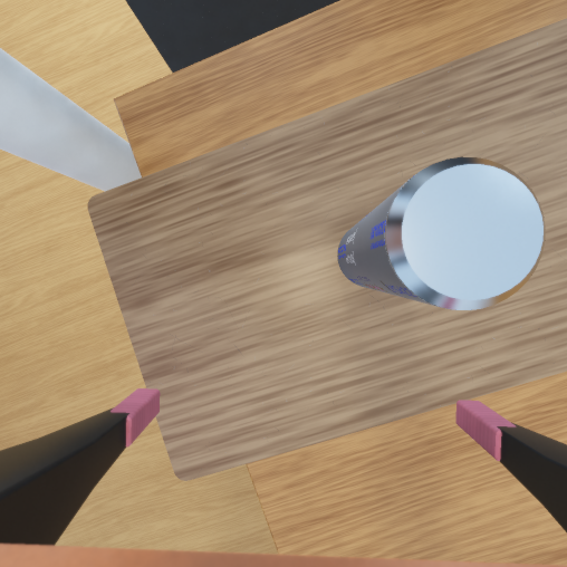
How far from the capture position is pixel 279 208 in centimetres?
22.4

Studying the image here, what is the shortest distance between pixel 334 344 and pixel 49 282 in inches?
55.05

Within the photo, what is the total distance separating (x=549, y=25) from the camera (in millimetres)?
202

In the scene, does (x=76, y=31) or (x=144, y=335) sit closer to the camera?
(x=144, y=335)

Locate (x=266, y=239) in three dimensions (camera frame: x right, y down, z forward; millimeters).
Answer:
(-15, -39, 226)

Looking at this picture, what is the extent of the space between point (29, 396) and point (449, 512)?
5.227 feet

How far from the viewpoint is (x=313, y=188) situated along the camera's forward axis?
221 mm

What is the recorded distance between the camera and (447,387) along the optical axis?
0.223 metres

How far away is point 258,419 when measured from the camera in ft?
0.771

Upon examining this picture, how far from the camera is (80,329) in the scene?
1153mm

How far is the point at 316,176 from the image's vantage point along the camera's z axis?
0.723ft

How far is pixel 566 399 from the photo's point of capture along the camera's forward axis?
0.218 meters

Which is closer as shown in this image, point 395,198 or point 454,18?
point 395,198

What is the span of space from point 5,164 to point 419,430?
1724mm

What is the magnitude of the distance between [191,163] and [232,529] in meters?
1.458

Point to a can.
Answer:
(449, 237)

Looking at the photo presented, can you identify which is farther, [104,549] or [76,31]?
[76,31]

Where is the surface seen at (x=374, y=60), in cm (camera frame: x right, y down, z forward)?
(7.5, -18.5, 21.3)
